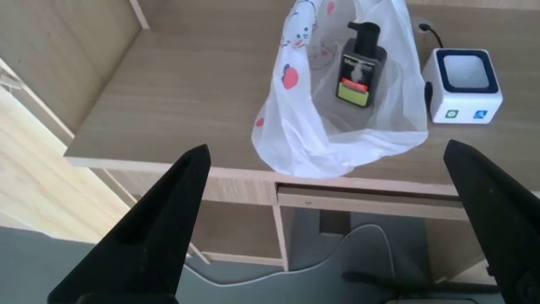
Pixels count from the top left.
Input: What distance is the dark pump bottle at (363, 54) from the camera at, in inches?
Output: About 17.7in.
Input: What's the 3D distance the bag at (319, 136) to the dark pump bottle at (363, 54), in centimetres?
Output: About 17.0cm.
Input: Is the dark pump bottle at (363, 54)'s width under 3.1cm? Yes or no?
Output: No.
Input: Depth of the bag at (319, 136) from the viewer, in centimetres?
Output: About 36.3cm.
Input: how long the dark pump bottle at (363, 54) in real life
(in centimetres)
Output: About 13.2cm.
